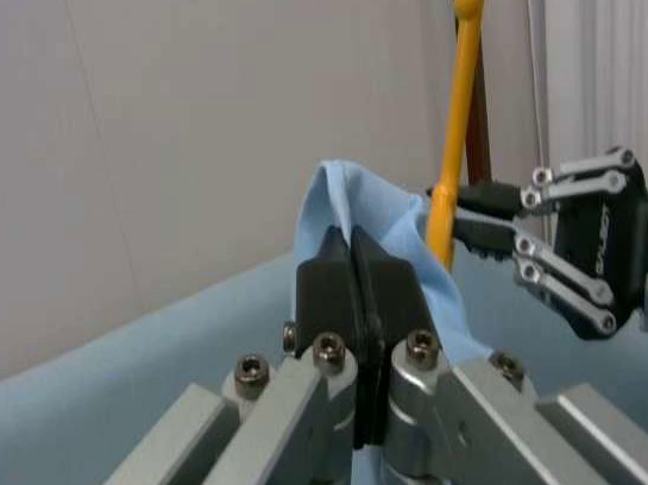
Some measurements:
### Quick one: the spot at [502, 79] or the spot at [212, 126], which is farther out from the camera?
the spot at [502, 79]

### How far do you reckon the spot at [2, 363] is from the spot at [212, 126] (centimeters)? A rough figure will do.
45 centimeters

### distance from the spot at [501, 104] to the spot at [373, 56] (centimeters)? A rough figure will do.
43 centimeters

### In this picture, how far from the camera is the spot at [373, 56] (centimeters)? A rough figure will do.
88 centimeters

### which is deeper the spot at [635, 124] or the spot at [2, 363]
the spot at [635, 124]

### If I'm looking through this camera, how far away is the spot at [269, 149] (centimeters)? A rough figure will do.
78 centimeters

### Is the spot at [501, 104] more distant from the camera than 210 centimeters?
no

